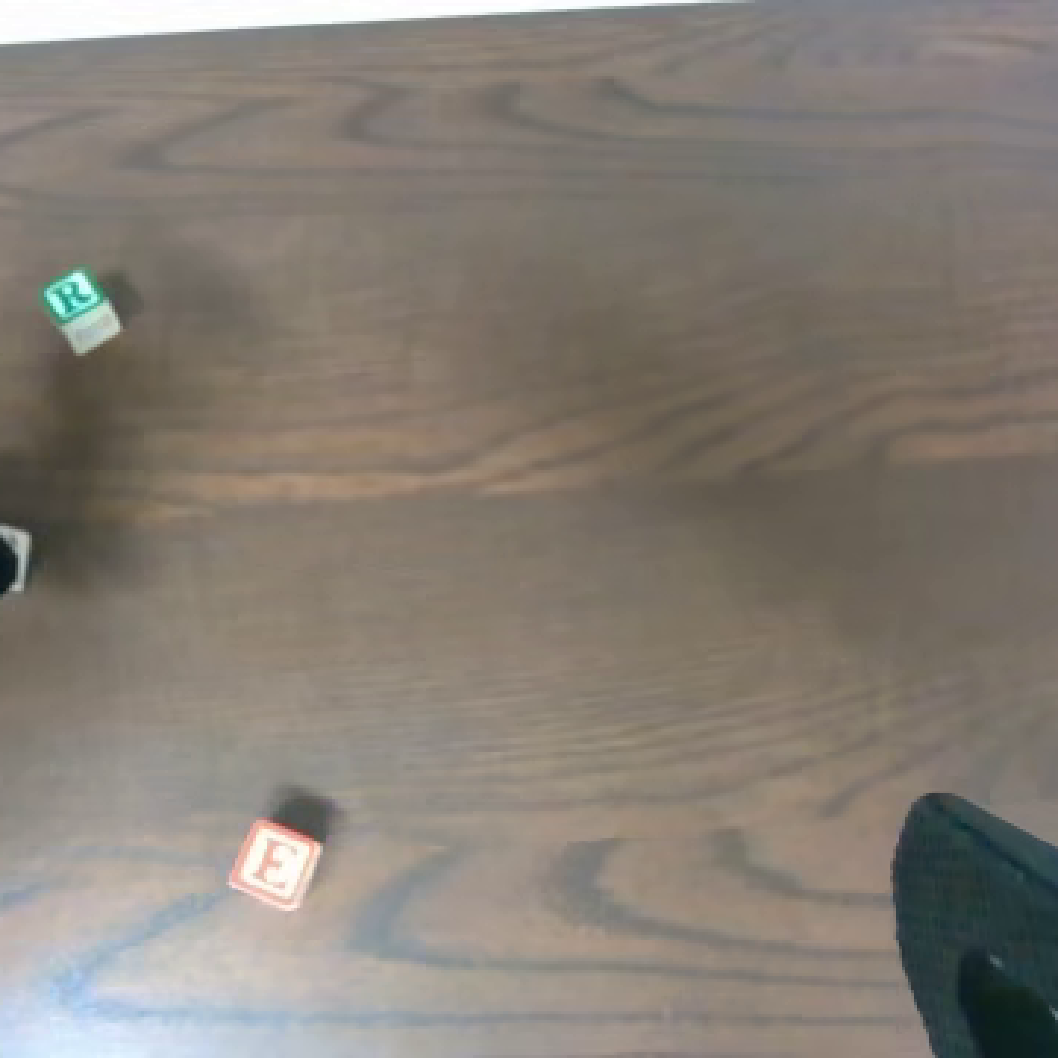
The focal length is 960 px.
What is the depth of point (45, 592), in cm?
49.4
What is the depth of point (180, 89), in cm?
61.7
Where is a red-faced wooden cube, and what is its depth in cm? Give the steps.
Location: (280, 856)
Opposite edges: (259, 901), (290, 831)
Size in the image = √((290 - 259)² + (901 - 831)²) = 77 px
Physical size ≈ 3.2 cm
Depth = focal length × physical size / size in the image = 960 × 3.2 / 77 = 39.9 cm
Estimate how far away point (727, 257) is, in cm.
56.8
